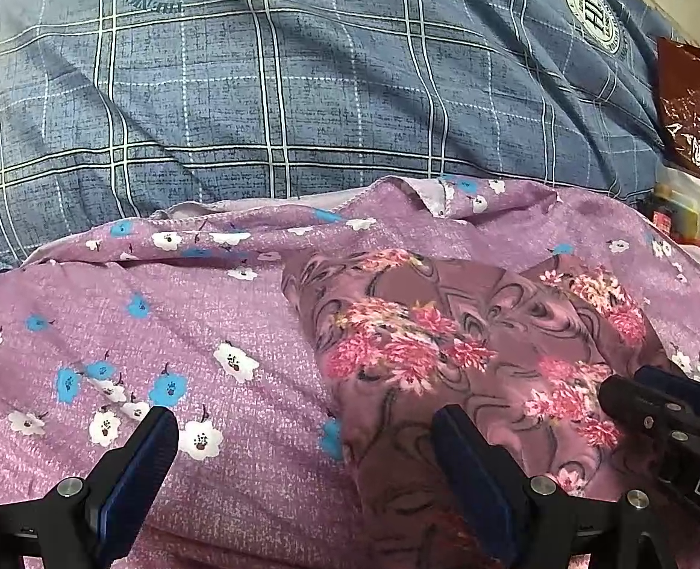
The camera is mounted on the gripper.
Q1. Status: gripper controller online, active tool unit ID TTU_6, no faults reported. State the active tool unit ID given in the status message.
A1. The active tool unit ID is TTU_6.

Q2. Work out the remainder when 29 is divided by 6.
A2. The remainder is 5.

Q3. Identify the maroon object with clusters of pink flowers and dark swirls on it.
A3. It looks like a pillow or a folded piece of floral fabric.

Q4. depth check: the spot at (84,530) beyond the spot at (108,141)?
A4. No

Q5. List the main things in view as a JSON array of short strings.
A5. ["blue plaid fabric", "purple floral fabric", "maroon floral pillow or cloth", "black and blue gripper fingers", "shiny brown packet"]

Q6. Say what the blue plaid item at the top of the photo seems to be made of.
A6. It seems to be made of woven fabric, such as cotton.

